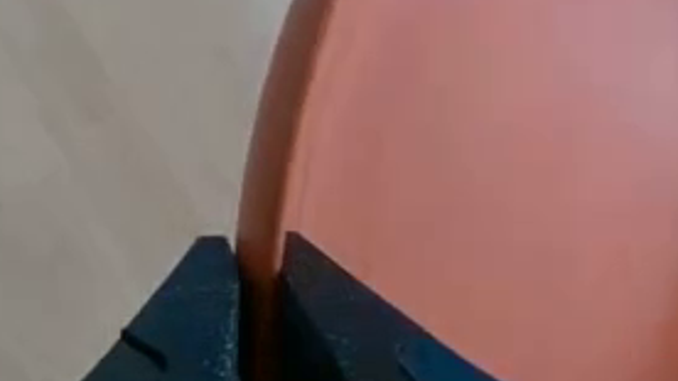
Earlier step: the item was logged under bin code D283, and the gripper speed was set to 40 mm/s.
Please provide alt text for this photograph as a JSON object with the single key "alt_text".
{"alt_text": "Close-up view from a gripper camera, with two jaws at the rim of a smooth, curved object above a pale surface."}

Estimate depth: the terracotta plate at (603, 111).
17.4 cm.

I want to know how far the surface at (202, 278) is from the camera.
8.9 cm.

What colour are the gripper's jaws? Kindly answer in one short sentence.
The gripper's jaws are dark, appearing black with a bluish tint.

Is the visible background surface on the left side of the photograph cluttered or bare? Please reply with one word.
Bare

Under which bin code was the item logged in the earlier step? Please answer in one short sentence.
The item was logged under bin code D283.

